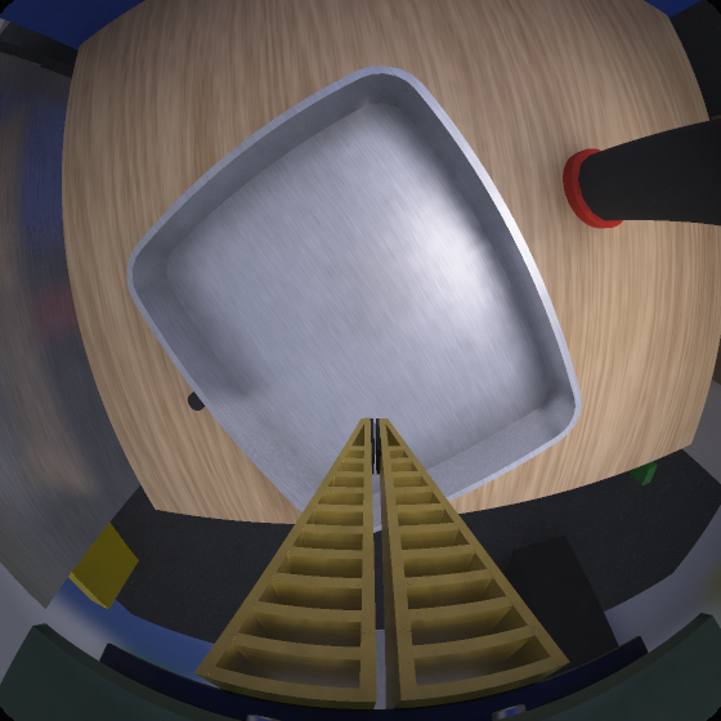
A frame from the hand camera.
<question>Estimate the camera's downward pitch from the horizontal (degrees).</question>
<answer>70 degrees</answer>
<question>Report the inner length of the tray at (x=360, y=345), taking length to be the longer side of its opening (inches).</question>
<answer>14.6 in</answer>
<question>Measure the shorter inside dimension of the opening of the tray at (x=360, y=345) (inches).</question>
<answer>11.8 in</answer>
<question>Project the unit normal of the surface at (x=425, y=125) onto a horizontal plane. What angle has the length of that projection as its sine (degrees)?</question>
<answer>90 degrees</answer>
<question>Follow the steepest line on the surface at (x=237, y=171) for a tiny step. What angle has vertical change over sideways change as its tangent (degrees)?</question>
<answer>90 degrees</answer>
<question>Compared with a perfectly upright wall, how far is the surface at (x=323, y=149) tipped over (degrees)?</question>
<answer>90 degrees</answer>
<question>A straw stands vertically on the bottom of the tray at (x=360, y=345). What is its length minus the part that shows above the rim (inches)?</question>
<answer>2.2 in</answer>
